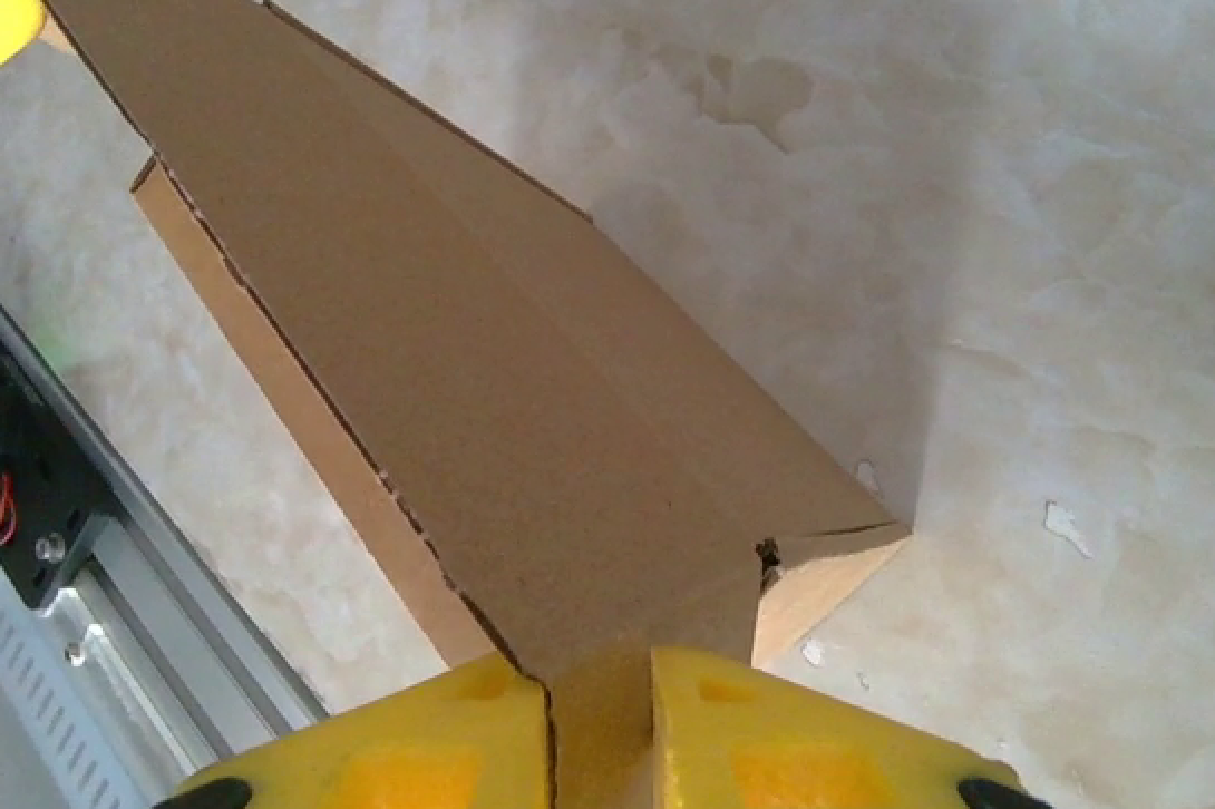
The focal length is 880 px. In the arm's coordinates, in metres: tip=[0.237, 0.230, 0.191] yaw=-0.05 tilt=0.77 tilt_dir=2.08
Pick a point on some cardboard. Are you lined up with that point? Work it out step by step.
Cardboard: at (565, 475)
Spot straight below the gripper: (608, 688)
Gap right in the image ~ -0.007 m
Gap up in the image ~ 0.023 m
Image right, in the arm's axes = (cos(yaw), sin(yaw)) = (cos(-0.05), sin(-0.05)) = (0.999, -0.050)
Image up, in the arm's axes = (-sin(yaw), cos(yaw)) = (0.050, 0.999)
Move = gap right * image right + gap up * image up = -0.007 * (0.999, -0.050) + 0.023 * (0.050, 0.999) = (-0.006, 0.023) m
Goal = tip + move = (0.237, 0.230) + (-0.006, 0.023) = (0.231, 0.253) m
Length of the move = sqrt((-0.006)**2 + 0.023**2) = 0.024 m
Lined up (within 0.02 m)? 0.024 >= 0.02, so no
